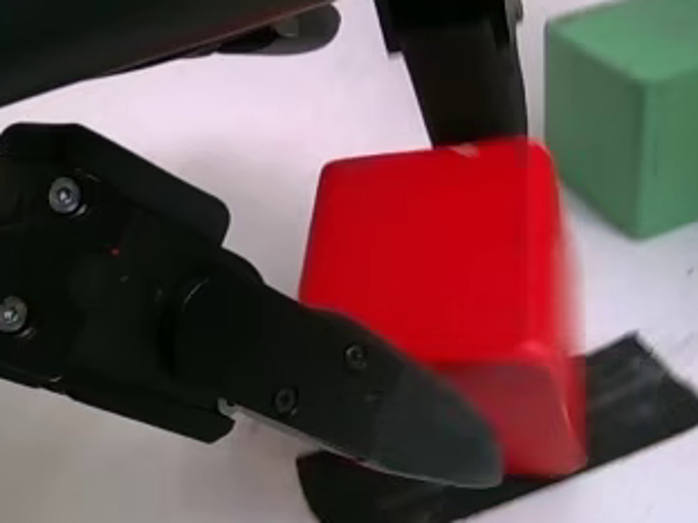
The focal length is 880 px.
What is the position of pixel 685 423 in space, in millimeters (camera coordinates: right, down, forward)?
(64, 30, 175)

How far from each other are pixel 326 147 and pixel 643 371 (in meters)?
0.101

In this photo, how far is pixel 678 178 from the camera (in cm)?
19.9

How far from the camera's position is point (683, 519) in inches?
6.36

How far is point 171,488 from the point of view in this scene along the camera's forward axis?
0.572 feet

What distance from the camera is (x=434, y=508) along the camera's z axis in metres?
0.168

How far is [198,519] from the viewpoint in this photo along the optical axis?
0.170 m

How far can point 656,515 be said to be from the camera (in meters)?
0.163

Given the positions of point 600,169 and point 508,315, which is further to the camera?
point 600,169

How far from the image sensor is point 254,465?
177 mm

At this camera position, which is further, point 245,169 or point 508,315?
point 245,169

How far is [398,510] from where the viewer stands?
0.168 metres

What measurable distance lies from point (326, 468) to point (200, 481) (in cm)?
2.5

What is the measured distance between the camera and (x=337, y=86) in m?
0.260

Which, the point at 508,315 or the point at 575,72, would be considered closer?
the point at 508,315

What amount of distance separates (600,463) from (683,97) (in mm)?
77

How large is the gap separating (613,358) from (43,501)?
0.118 meters

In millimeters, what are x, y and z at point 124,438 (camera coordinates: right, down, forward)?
(-46, 36, 182)

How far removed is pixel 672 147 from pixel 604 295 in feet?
0.116

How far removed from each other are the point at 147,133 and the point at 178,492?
0.120m

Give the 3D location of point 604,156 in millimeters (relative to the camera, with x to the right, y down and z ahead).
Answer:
(59, -24, 204)
